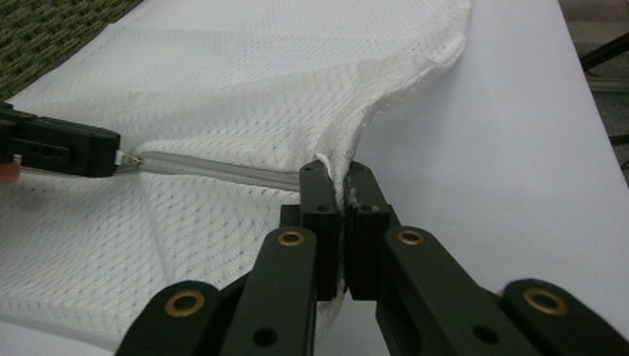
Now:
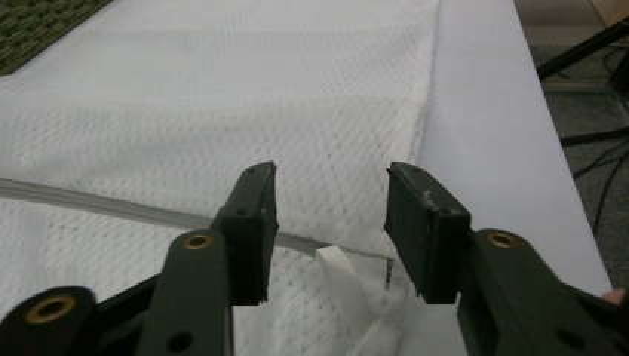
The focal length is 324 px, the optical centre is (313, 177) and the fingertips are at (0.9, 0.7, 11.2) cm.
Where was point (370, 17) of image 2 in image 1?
[397, 18]
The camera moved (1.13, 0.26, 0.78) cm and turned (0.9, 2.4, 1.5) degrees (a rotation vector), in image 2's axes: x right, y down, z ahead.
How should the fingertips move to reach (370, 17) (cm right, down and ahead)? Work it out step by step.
Same point in image 1: (397, 18)
Lens distortion: small
Corrected for the turn = (397, 18) rotated by (-0.9, -2.4, -1.5) degrees = (378, 24)
Shift in x = 378 - 370 = 8 px, too small to triangulate
Depth by eye ≈ 29.2 cm
Right of the camera ≈ 5.1 cm
Down from the camera ≈ -14.6 cm
From the fingertips = (right, down, depth) - fingertips = (5.1, -14.6, 29.2) - (0.9, 0.7, 11.2) = (4.2, -15.3, 18.0) cm
Between the fingers? no
